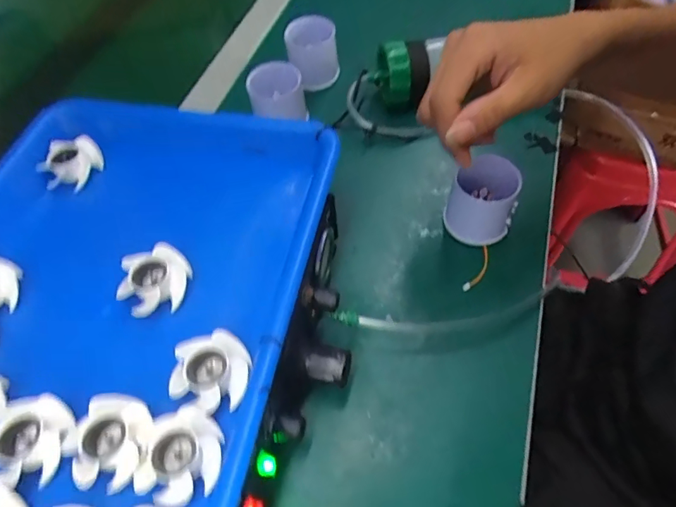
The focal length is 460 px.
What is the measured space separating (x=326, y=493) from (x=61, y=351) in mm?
203

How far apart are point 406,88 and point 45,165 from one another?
0.324 meters

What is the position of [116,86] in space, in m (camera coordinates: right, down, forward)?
(-0.521, -0.393, 1.095)

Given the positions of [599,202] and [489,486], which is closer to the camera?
[489,486]

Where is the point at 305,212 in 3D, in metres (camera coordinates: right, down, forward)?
(-0.024, -0.031, 0.343)

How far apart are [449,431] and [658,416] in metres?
0.175

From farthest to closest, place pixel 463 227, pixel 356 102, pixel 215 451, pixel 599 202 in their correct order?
pixel 599 202 → pixel 356 102 → pixel 463 227 → pixel 215 451

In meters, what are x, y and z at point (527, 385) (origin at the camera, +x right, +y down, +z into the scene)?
(0.134, 0.093, 0.329)

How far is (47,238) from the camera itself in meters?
0.344

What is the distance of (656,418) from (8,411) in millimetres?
441

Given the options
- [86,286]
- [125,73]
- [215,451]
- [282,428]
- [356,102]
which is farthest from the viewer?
[125,73]

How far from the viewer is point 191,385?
253mm

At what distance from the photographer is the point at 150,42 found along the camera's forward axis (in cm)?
90.5

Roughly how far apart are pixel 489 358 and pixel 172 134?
0.295m

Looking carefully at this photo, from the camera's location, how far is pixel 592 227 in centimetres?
119.4

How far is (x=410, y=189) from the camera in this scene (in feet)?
1.422

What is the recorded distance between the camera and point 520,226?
400 mm

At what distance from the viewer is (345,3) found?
834 mm

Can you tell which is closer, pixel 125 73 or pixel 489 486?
pixel 489 486

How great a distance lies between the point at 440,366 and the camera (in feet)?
1.109

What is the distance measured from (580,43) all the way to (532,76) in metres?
0.049

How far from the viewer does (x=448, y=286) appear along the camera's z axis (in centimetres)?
36.9
